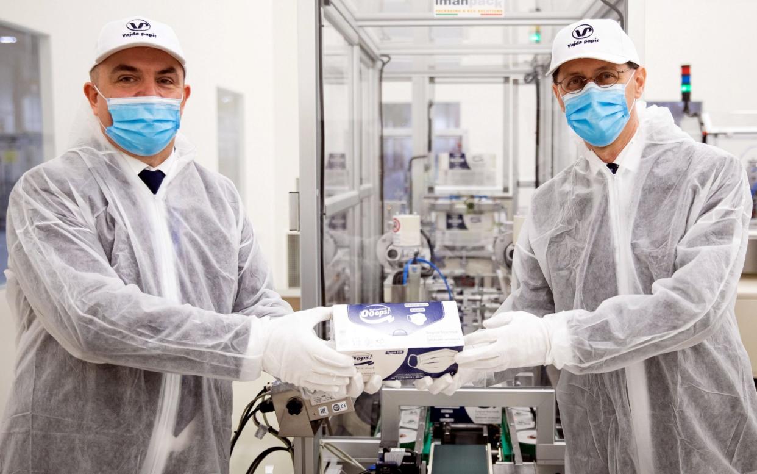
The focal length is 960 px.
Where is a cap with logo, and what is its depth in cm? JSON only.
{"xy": [593, 43], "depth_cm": 208.3}
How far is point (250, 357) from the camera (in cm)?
192.2
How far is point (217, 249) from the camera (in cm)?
214.6
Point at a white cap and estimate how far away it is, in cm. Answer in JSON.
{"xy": [137, 38], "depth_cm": 204.4}
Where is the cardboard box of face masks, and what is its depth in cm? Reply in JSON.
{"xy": [399, 338], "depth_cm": 191.8}
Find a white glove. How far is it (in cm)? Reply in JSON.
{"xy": [508, 343], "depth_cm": 195.9}
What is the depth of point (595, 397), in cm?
212.6
